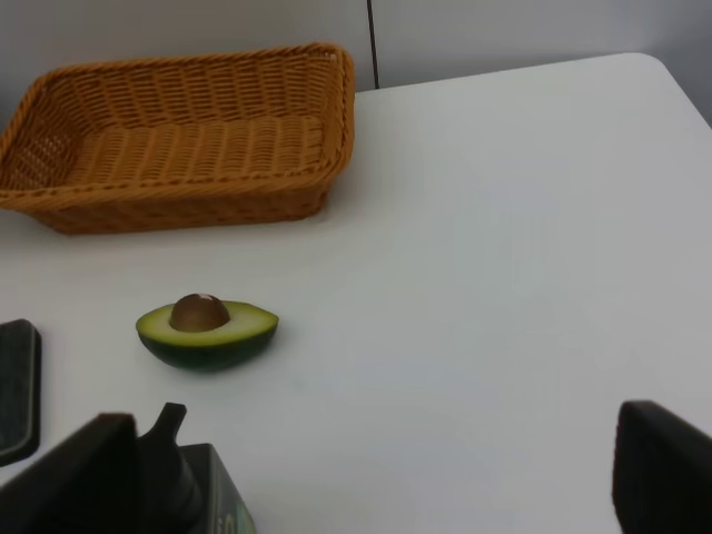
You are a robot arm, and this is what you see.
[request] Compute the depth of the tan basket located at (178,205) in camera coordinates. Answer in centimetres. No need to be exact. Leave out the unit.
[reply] 52
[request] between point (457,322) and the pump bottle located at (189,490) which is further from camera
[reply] point (457,322)
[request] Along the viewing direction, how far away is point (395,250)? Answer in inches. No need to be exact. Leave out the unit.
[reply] 20
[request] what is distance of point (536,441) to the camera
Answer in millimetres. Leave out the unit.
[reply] 401
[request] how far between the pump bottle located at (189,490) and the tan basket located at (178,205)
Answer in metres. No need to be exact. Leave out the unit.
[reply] 0.29
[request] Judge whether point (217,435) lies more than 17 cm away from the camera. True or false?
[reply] True.
